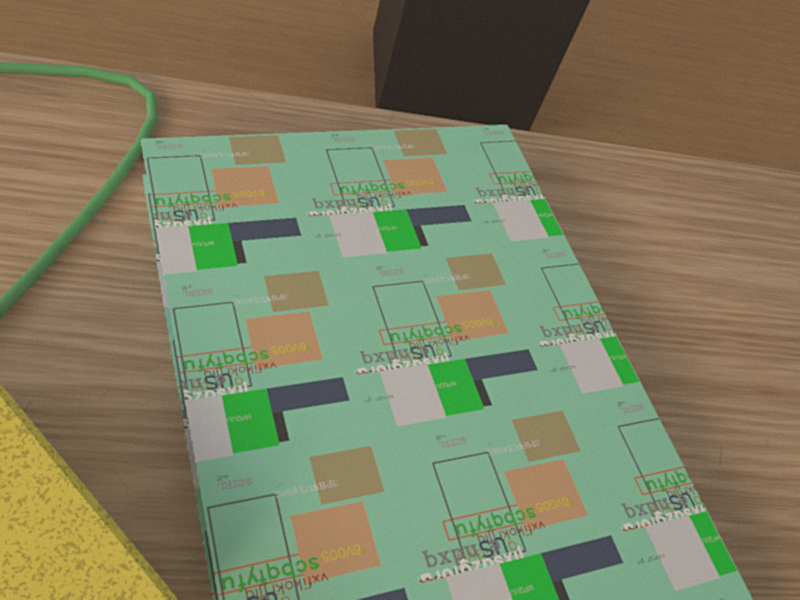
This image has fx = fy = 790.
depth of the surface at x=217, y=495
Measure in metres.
In this image, the depth of the surface at x=217, y=495 is roughly 0.192 meters.

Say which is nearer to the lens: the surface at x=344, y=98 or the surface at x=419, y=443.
Comparing the surface at x=344, y=98 with the surface at x=419, y=443, the nearer to the camera is the surface at x=419, y=443.

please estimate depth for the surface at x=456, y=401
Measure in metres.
The scene depth at the surface at x=456, y=401 is 0.223 meters.

